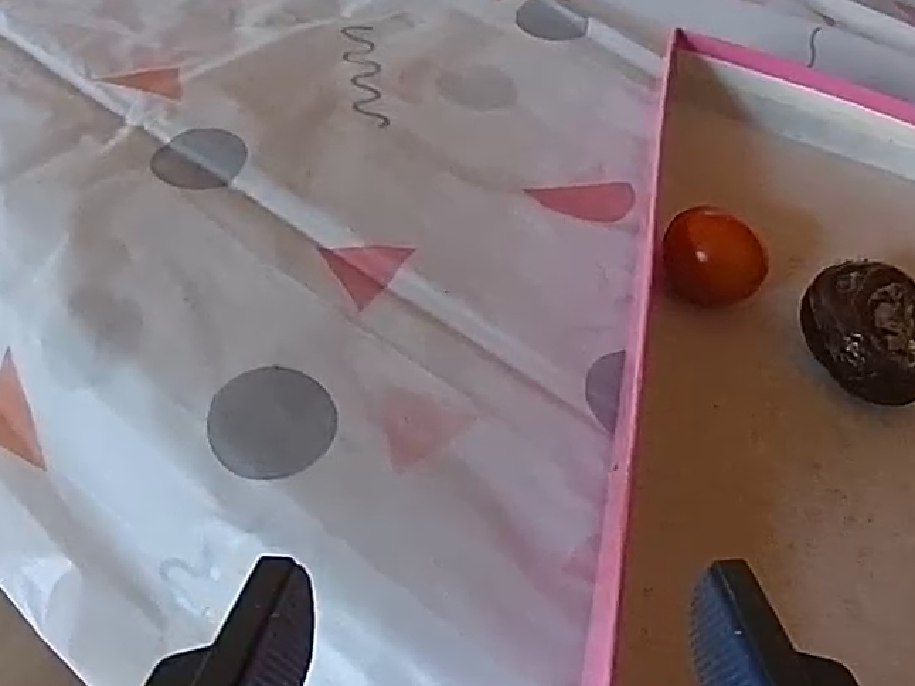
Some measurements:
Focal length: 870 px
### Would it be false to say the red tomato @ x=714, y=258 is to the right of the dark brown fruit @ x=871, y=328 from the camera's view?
yes

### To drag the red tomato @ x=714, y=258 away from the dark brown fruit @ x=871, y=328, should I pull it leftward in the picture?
yes

